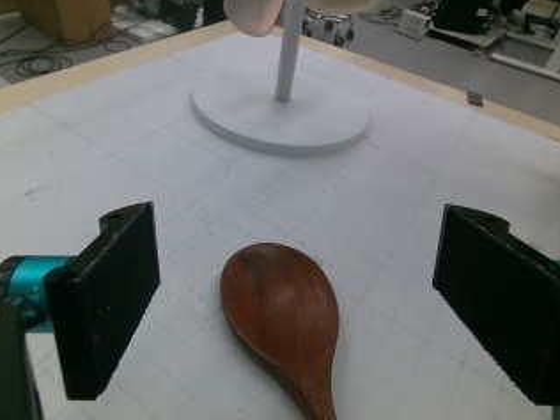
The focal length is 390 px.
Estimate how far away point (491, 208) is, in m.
0.363
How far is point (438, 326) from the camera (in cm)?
25.8
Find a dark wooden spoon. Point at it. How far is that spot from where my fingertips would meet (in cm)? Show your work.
Where the fingertips would meet: pixel (291, 232), depth: about 11.4 cm
Dark wooden spoon: pixel (275, 287), depth: about 25.9 cm
Forward = object depth - fingertip depth = 25.9 - 11.4 = 14.5 cm
Right of the fingertips: about 0.2 cm
Down from the fingertips: about 4.7 cm
Distance = sqrt(forward^2 + right^2 + down^2) = sqrt(14.5^2 + 0.2^2 + 4.7^2) = 15.2 cm
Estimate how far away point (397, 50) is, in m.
2.441
